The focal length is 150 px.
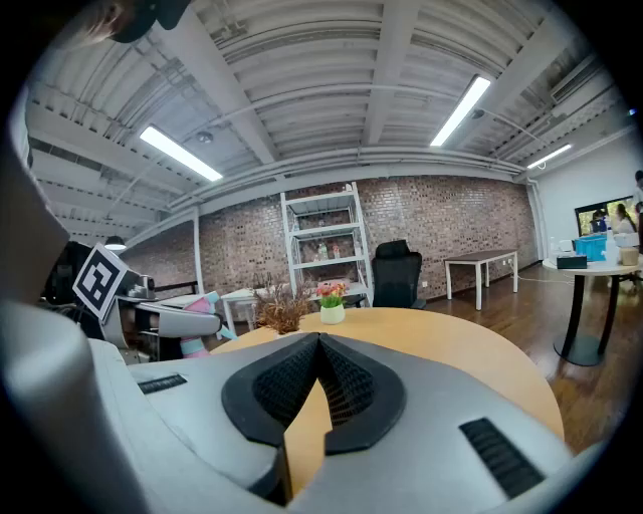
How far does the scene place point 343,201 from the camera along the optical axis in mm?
2137

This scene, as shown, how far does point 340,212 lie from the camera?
2460mm

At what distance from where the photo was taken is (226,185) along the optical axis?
220.3cm

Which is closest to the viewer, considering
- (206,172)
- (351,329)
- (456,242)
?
(351,329)

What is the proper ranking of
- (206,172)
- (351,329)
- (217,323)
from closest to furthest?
(217,323) → (351,329) → (206,172)

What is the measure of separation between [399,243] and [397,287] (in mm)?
423

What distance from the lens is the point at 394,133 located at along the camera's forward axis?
1.992 meters

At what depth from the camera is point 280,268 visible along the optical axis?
2.522 m

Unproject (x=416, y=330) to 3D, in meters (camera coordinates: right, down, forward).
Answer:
(0.405, 0.323, 0.552)

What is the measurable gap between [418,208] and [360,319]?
8.149 ft

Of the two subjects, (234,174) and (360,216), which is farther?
(234,174)

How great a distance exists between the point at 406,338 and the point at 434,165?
3303mm

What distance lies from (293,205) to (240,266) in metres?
1.530

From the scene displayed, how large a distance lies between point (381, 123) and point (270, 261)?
2664mm

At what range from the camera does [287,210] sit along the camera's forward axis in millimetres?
2240

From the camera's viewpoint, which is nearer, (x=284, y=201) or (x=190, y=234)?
(x=284, y=201)

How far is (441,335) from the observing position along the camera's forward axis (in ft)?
1.528

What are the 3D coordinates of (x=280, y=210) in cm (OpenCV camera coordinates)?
(-72.6, -79.9, 255.4)

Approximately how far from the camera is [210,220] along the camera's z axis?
2.672m

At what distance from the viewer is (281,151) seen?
2.346m

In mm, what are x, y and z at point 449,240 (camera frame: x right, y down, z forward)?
(2322, -279, 2284)

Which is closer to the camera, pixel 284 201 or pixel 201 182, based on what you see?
pixel 284 201

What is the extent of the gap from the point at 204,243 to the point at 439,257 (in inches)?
178.63
